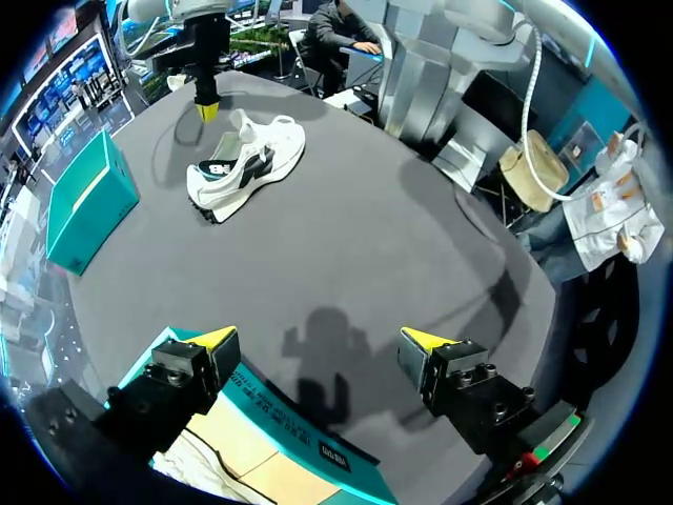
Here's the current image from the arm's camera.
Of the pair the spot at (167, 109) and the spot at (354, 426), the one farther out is the spot at (167, 109).
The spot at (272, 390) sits 11.7 inches from the camera.
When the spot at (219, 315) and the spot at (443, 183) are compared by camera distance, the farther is the spot at (443, 183).
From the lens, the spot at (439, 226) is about 17.1 inches away.
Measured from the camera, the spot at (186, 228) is 15.3 inches away.
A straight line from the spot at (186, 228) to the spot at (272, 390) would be 13.8 inches long.
